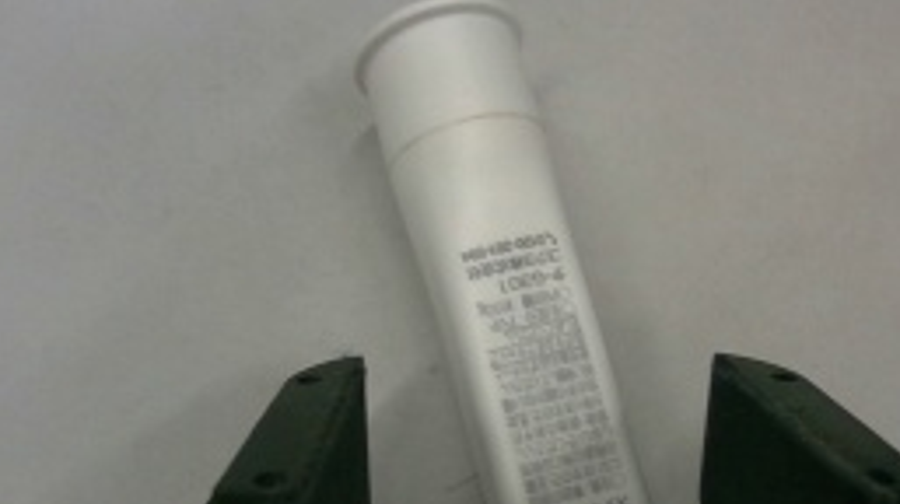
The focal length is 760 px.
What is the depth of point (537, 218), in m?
0.103
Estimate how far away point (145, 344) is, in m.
0.117
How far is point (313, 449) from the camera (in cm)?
7.3
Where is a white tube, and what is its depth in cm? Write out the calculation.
Pixel: (516, 316)
Endpoints: (444, 340), (588, 298)
Size in the image = sqrt((588 - 444)**2 + (340 - 298)**2) = 150 px
Real size ~ 2.0 cm
Depth = focal length * real size / size in the image = 760 * 2.0 / 150 = 10.1 cm
